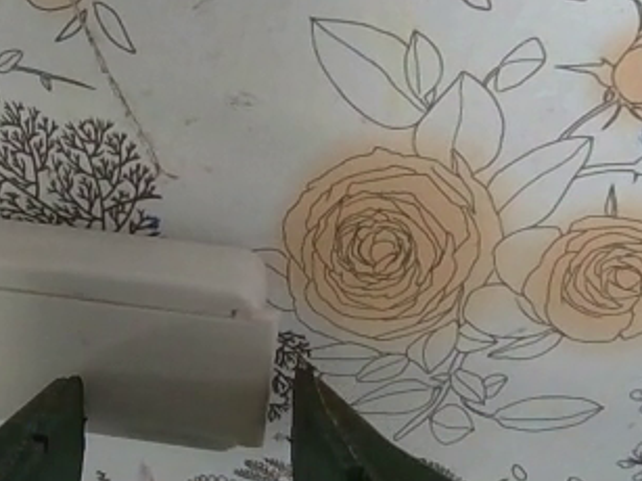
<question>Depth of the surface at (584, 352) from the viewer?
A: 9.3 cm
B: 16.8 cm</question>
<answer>B</answer>
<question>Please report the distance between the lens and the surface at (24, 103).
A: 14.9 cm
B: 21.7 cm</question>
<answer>A</answer>
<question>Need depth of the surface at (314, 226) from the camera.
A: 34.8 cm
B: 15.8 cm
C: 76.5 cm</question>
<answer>B</answer>
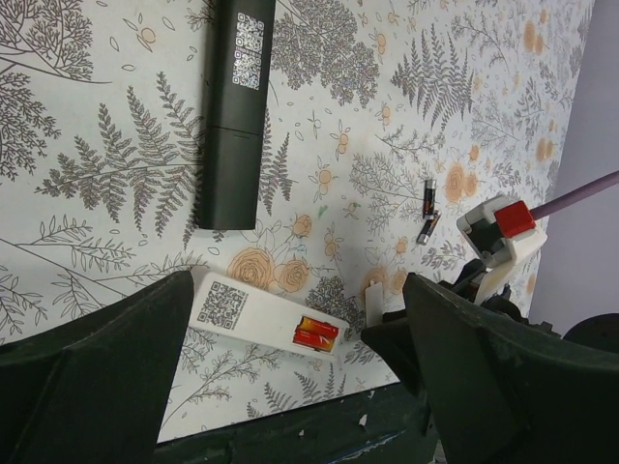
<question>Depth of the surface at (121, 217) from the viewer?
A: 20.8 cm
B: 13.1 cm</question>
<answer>A</answer>
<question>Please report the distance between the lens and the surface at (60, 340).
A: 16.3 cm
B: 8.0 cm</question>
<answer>B</answer>
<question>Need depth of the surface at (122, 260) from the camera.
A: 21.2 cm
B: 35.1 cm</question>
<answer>A</answer>
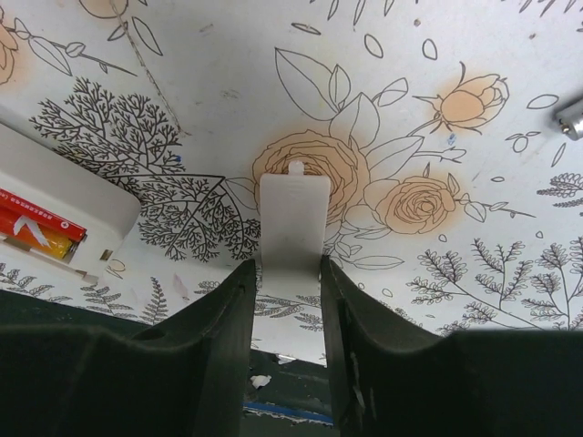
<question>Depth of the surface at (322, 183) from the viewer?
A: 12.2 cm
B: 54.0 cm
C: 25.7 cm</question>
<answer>A</answer>
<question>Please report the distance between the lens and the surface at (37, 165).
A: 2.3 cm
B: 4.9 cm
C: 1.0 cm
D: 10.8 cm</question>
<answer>D</answer>
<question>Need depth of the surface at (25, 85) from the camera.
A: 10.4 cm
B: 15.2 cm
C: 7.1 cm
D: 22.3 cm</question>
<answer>A</answer>
